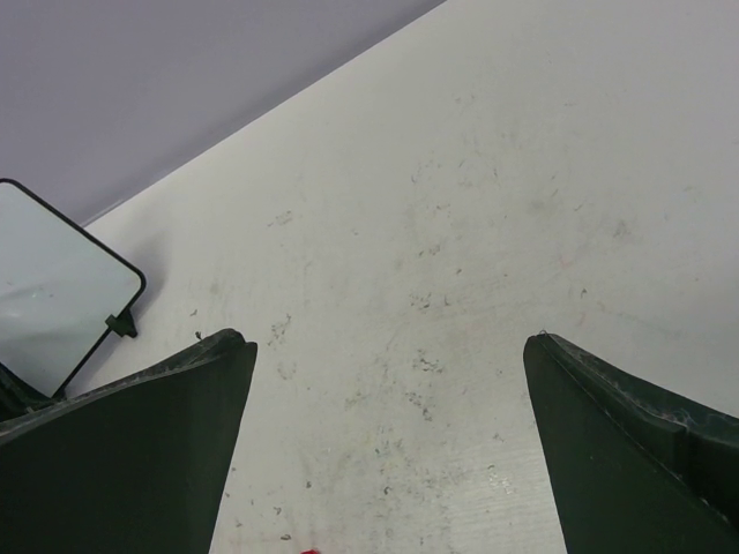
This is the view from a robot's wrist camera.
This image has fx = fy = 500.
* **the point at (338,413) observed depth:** 0.437 meters
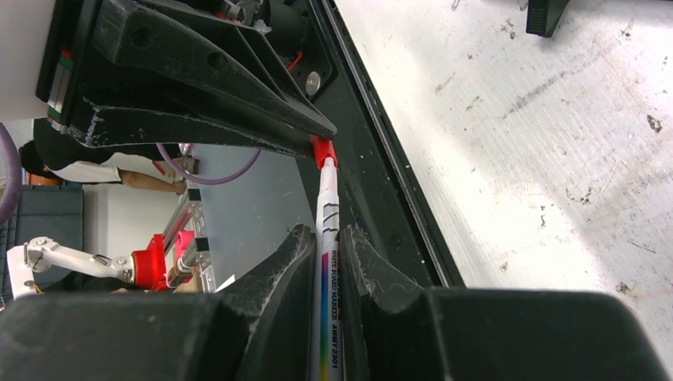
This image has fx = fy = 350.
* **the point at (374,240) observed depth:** 0.357 meters
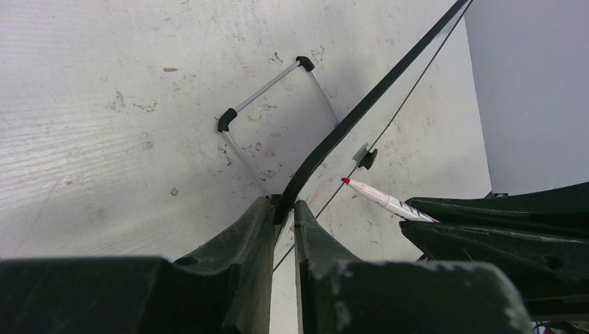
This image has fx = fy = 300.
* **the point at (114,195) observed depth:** 0.237 meters
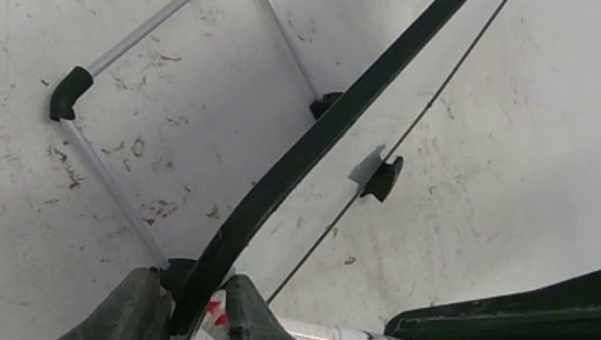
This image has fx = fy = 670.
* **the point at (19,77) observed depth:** 0.273 meters
